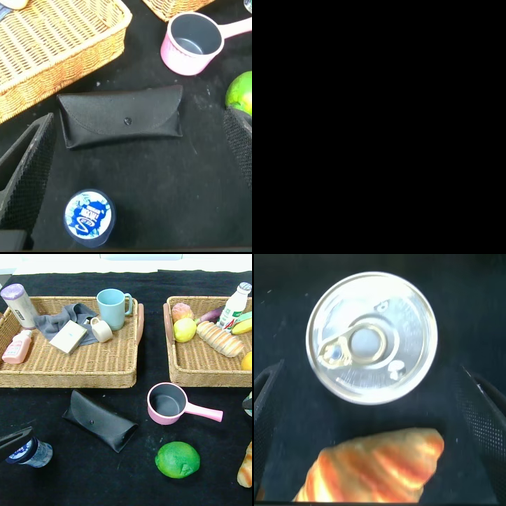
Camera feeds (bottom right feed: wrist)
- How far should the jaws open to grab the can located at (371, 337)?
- 6.7 centimeters
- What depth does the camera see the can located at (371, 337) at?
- 11.7 centimeters
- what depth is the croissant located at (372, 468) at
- 14.6 centimeters
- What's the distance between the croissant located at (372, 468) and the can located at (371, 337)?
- 8.4 centimeters
